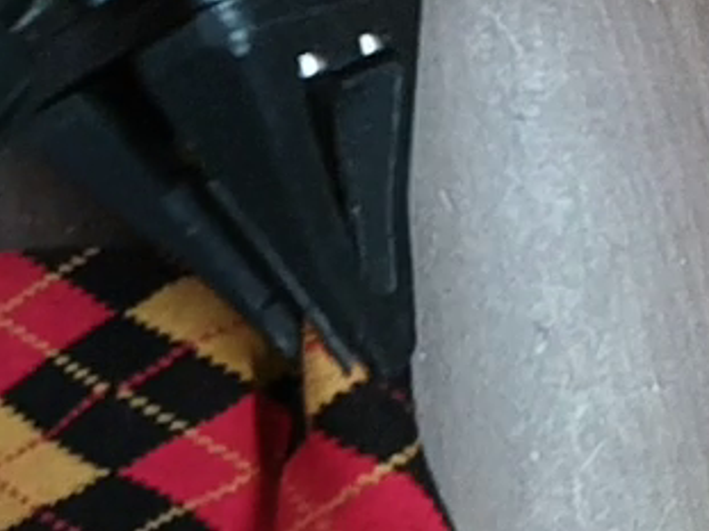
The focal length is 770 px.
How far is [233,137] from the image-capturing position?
4.65 inches

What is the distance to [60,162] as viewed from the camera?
131mm

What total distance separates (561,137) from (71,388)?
13.4 centimetres

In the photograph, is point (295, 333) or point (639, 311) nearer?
point (295, 333)

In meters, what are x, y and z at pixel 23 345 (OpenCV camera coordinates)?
(-0.076, 0.018, 0.166)

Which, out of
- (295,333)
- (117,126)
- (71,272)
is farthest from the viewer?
(71,272)

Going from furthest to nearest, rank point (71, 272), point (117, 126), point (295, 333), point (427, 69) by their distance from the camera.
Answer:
1. point (427, 69)
2. point (71, 272)
3. point (295, 333)
4. point (117, 126)

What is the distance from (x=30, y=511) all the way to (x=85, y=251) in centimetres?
6.2

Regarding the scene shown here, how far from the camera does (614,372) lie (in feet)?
0.60

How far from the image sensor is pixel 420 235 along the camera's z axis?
18.5 cm

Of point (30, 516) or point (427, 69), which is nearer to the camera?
point (30, 516)

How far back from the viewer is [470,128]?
7.46 inches

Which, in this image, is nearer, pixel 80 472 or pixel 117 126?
pixel 117 126

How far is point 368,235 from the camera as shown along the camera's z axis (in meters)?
0.14

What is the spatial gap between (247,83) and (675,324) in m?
0.13

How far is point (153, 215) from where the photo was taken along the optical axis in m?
0.14

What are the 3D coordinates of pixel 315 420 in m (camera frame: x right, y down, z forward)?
(-0.007, 0.030, 0.145)

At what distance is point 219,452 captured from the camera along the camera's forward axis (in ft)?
0.54

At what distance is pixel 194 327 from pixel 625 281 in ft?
0.35

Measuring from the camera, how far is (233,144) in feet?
0.39

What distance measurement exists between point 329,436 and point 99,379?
5.8cm

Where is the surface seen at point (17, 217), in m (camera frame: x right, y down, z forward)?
(-0.084, -0.013, 0.179)

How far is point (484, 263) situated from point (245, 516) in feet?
0.27
